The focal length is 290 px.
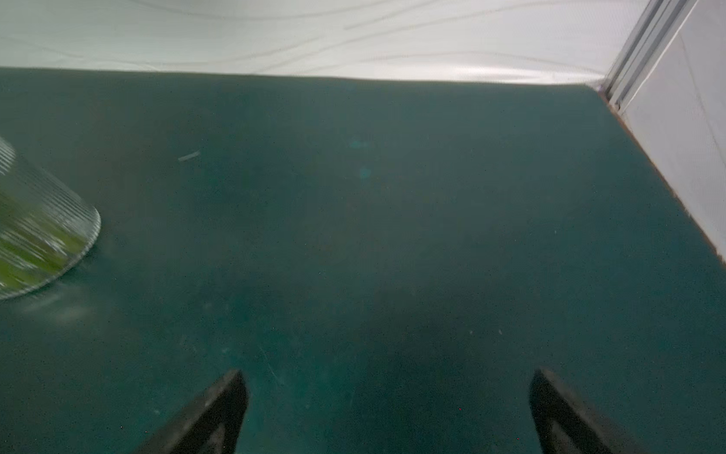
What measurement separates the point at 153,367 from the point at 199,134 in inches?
9.63

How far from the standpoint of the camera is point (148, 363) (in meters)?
0.204

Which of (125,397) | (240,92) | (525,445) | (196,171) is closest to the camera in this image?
(525,445)

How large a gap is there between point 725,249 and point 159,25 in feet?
2.280

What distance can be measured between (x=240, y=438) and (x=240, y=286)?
95 mm

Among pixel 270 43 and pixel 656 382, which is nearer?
pixel 656 382

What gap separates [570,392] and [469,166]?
0.258 metres

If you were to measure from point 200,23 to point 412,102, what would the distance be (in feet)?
0.995

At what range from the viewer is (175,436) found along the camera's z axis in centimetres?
7.2

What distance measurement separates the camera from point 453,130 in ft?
1.121

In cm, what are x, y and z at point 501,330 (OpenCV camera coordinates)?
(10.0, 7.0, 20.4)

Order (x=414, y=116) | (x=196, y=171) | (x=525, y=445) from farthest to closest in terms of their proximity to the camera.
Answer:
(x=414, y=116)
(x=196, y=171)
(x=525, y=445)

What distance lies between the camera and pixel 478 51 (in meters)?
0.367

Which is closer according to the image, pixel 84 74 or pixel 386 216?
pixel 386 216

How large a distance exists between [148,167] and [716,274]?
0.536 meters

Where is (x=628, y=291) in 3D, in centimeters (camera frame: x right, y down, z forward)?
(21.1, 4.8, 21.7)

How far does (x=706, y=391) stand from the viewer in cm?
17.5

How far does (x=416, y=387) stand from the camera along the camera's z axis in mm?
187

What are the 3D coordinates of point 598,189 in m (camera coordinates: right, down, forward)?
(0.242, -0.036, 0.282)

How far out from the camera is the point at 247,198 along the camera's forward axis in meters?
0.289

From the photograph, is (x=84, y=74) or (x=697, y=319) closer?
(x=697, y=319)

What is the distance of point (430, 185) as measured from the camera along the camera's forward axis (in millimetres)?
290

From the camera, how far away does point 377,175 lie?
0.986ft
